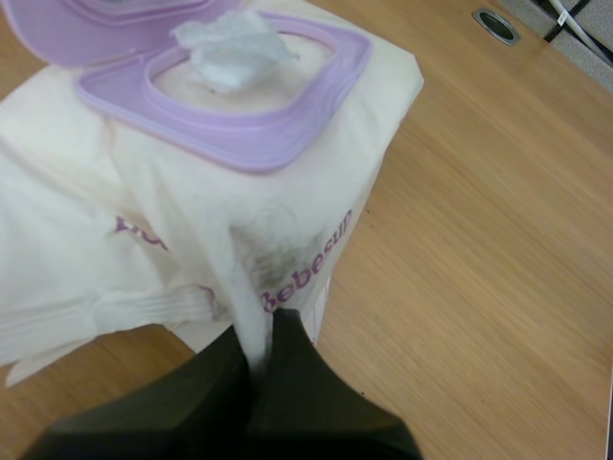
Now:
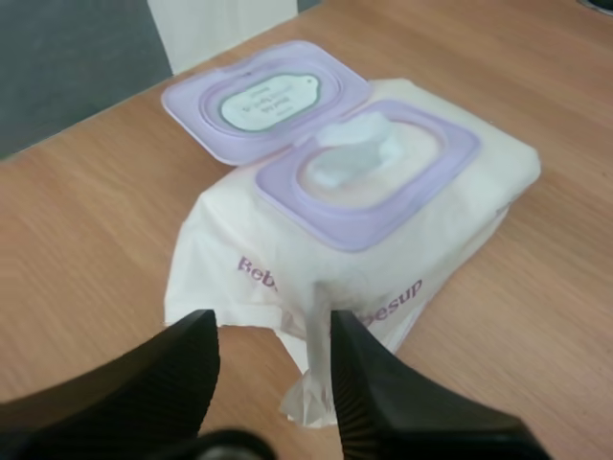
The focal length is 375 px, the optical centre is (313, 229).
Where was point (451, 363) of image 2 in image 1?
[357, 349]
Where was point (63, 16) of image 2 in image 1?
out of view
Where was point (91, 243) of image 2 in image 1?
out of view
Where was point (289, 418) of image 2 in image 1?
hidden
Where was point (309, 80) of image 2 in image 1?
out of view
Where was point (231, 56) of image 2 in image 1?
out of view
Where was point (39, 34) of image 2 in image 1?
out of view
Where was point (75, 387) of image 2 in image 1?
on the gripper
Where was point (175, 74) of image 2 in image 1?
out of view
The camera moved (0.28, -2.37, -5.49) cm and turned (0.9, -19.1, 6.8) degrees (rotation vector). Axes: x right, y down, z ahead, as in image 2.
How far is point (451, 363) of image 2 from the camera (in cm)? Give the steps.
Same point in image 1: (357, 349)
Lens distortion: small
With the camera's turn undone = (357, 349) rotated by (-0.9, 19.1, -6.8) degrees = (511, 354)
Shift in x = 511 - 451 = 60 px
Pixels from centre = 511 - 313 = 198 px
Depth = (focal length * move right - pixels from centre * move ahead) / shift = (375 * 0.28 - 198 * (-5.49)) / 60 = (105 - (-1087.02)) / 60 = 1192.02 / 60 = 19.9 cm
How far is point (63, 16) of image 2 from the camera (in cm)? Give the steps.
Same point in image 1: out of view, so can't triangulate
Estimated depth ≈ 24.9 cm
